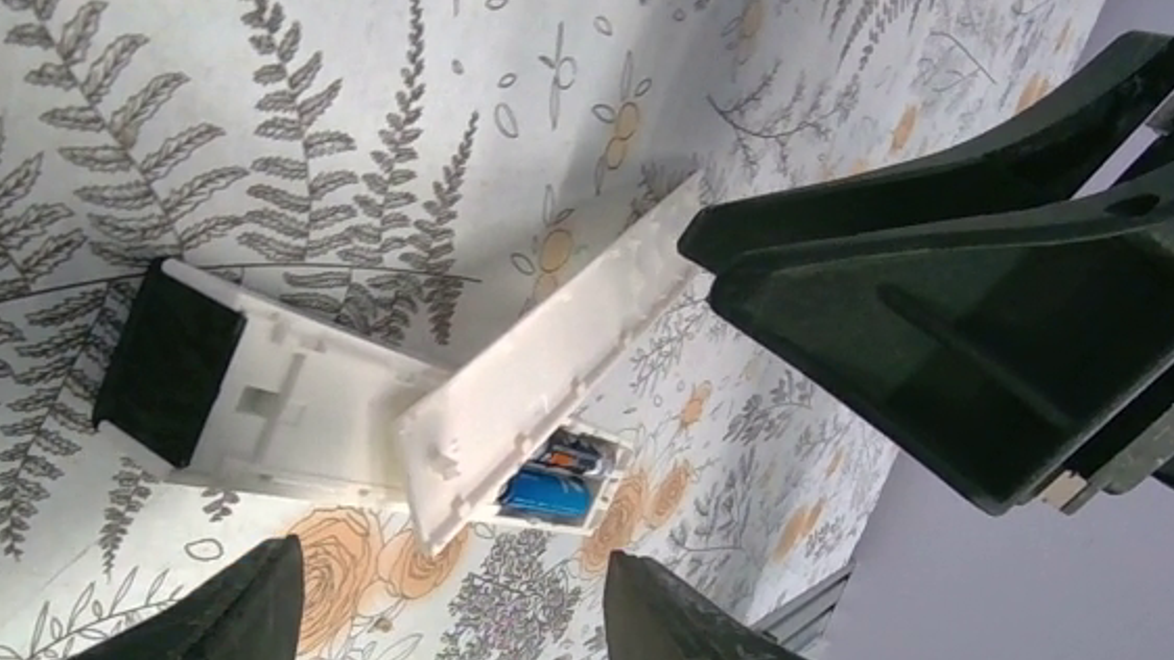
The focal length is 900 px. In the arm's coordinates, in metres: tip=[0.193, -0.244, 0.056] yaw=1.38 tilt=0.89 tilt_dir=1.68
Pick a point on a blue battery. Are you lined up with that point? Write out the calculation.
Blue battery: at (544, 493)
Spot straight below the gripper: (358, 509)
Offset right in the image ≈ 0.060 m
Offset up in the image ≈ -0.034 m
Image right, in the arm's axes = (cos(yaw), sin(yaw)) = (cos(1.38), sin(1.38)) = (0.190, 0.982)
Image up, in the arm's axes = (-sin(yaw), cos(yaw)) = (-0.982, 0.190)
Move = offset right · image right + offset up · image up = 0.060 · (0.190, 0.982) + (-0.034) · (-0.982, 0.190) = (0.045, 0.052) m
Target = tip + move = (0.193, -0.244) + (0.045, 0.052) = (0.238, -0.192) m
Length of the move = √(0.045² + 0.052²) = 0.069 m
Lined up (within 0.02 m)? 0.069 ≥ 0.02, so no
